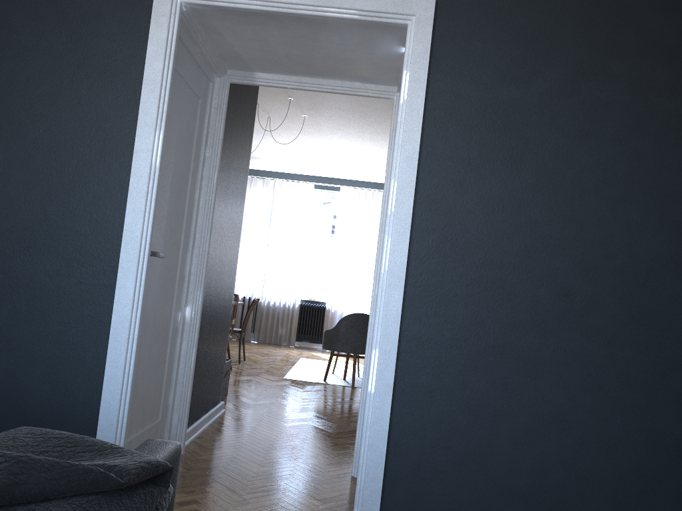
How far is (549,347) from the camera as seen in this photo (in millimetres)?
2393

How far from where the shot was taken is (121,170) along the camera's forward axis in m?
2.48

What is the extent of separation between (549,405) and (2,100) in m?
2.61

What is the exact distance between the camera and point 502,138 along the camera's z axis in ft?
8.00

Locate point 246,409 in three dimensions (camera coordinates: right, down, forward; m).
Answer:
(-0.76, 1.15, 4.71)

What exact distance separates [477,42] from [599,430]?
1.66m

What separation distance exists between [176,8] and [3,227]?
1175mm

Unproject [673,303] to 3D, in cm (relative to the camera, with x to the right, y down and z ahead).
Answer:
(134, 15, 238)

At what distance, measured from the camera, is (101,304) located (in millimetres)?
2455

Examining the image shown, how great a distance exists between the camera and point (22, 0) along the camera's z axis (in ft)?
8.29

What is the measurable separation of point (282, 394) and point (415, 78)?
378 cm

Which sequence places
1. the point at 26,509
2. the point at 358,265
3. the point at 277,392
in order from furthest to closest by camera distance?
the point at 358,265
the point at 277,392
the point at 26,509

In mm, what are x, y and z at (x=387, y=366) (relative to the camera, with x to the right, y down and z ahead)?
(186, 409, 2378)

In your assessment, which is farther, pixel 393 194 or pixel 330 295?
pixel 330 295

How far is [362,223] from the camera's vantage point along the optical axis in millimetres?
9922

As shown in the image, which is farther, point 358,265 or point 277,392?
point 358,265

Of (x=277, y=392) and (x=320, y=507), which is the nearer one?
(x=320, y=507)

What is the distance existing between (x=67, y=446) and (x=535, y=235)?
1.87 meters

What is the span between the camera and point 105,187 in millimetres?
2478

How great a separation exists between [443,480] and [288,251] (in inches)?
306

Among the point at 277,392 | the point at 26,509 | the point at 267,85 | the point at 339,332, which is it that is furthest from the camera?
the point at 339,332

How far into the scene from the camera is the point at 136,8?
2510mm

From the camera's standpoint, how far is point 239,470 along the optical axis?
3.19m
